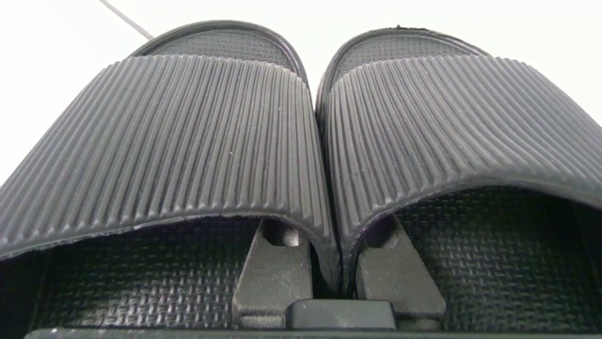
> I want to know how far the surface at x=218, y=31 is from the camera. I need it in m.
0.157
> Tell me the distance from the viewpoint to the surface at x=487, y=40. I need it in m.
0.383
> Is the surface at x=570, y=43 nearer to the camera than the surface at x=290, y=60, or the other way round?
surface at x=290, y=60
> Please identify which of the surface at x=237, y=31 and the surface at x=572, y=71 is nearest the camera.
surface at x=237, y=31
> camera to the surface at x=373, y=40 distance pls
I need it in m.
0.169
